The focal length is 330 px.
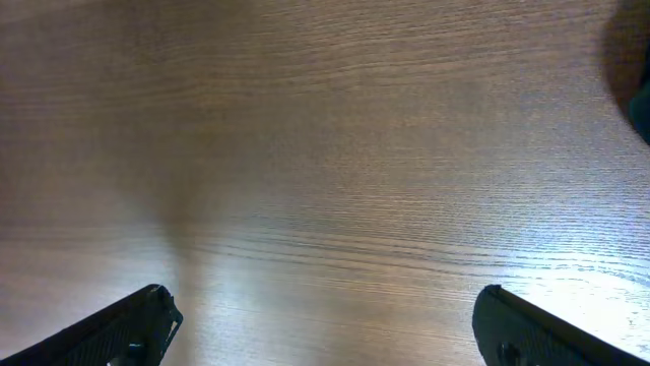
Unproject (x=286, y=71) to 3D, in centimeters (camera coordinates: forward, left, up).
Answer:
(28.6, 3.1, 9.6)

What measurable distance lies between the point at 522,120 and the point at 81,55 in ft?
1.39

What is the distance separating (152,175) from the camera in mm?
360

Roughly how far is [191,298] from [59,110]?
26.5 centimetres

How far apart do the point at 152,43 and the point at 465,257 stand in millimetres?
353

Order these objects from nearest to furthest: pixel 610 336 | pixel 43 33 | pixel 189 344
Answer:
pixel 610 336, pixel 43 33, pixel 189 344

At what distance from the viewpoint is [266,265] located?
1.154 ft

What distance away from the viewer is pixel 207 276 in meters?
0.38

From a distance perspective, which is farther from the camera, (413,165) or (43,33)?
(43,33)

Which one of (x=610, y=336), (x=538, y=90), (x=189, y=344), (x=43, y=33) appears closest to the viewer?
(x=538, y=90)

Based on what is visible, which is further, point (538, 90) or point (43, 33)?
point (43, 33)

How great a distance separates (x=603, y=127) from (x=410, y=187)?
142 mm

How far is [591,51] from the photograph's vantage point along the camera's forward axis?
0.22 meters

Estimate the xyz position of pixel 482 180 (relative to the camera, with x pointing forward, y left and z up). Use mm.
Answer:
(267, -131, 1)

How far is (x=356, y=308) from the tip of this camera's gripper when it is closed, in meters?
0.26

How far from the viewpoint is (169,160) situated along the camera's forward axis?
34.8 cm

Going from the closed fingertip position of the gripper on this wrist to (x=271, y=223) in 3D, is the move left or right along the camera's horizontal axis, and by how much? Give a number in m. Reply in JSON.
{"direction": "left", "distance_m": 0.051}

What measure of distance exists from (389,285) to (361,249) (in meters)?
0.04

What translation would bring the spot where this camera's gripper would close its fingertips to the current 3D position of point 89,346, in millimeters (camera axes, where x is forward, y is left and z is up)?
(-31, 45, 3)

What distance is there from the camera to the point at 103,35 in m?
0.33

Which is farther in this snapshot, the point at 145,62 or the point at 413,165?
the point at 145,62

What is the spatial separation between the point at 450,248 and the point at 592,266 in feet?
0.36

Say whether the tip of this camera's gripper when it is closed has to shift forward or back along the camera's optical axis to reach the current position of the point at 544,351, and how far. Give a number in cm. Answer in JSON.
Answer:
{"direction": "back", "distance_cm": 2.8}

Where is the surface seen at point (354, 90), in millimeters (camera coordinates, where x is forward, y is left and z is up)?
(275, -27, 76)

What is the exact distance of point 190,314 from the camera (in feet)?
1.33

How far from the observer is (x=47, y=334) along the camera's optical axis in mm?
508

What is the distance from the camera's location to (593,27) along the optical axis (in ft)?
0.72
